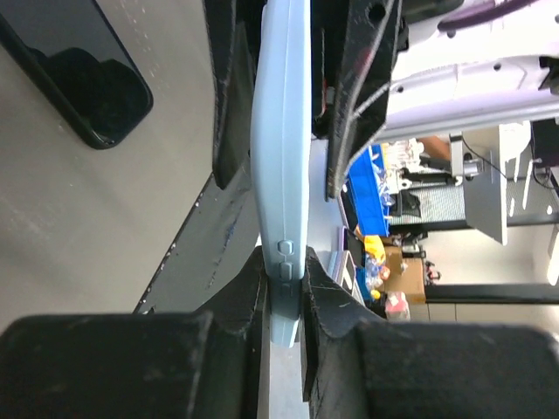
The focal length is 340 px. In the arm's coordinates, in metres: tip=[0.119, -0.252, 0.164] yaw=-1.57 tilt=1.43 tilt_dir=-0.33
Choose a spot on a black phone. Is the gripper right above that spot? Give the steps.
Black phone: pixel (63, 41)
Where the gripper would land: (62, 274)
Error right in the image ≈ -0.043 m
Error up in the image ≈ 0.140 m
Image right, in the arm's axes = (cos(yaw), sin(yaw)) = (cos(-1.57), sin(-1.57)) = (0.001, -1.000)
Image up, in the arm's axes = (-sin(yaw), cos(yaw)) = (1.000, 0.001)
Move = error right × image right + error up × image up = -0.043 × (0.001, -1.000) + 0.140 × (1.000, 0.001) = (0.140, 0.043) m
Goal = tip + move = (0.119, -0.252) + (0.140, 0.043) = (0.259, -0.209) m
Distance to move = √(0.140² + 0.043²) = 0.146 m
Lined up (within 0.02 m)? 0.146 ≥ 0.02, so no
